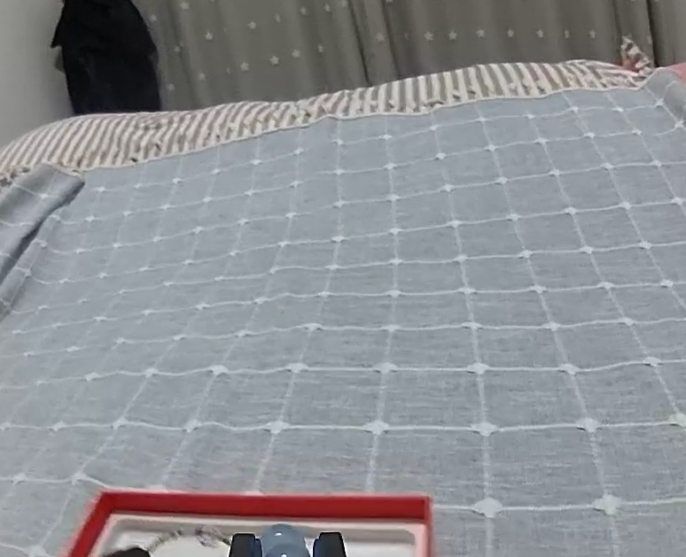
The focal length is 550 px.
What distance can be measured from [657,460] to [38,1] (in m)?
2.90

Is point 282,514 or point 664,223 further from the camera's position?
point 664,223

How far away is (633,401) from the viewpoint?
37.6 centimetres

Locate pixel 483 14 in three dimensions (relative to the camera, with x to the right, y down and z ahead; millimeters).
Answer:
(633, -1211, 2188)

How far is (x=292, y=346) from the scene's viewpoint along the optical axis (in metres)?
0.52

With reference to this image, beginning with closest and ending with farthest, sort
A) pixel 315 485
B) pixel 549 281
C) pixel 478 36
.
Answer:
pixel 315 485
pixel 549 281
pixel 478 36

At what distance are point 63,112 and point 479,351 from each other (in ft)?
8.40

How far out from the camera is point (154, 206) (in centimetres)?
91.2

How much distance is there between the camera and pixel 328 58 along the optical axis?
2.37 metres

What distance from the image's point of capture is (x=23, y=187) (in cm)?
94.8

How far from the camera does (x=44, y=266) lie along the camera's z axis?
0.85 m

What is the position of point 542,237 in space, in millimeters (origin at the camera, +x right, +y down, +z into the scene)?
(240, -58, 631)

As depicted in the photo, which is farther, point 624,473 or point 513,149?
point 513,149

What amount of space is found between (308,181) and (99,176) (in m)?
0.45

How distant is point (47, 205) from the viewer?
935 millimetres

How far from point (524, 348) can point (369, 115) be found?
0.59 metres

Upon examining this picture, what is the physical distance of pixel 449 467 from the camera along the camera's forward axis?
345mm

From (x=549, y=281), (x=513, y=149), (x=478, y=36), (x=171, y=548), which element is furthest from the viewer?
(x=478, y=36)

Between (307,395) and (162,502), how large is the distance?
0.18 metres

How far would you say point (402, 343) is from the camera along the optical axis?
0.49 m

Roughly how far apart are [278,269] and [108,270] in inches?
12.67

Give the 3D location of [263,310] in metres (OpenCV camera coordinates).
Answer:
(-0.087, 0.035, 0.597)

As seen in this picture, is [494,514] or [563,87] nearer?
[494,514]
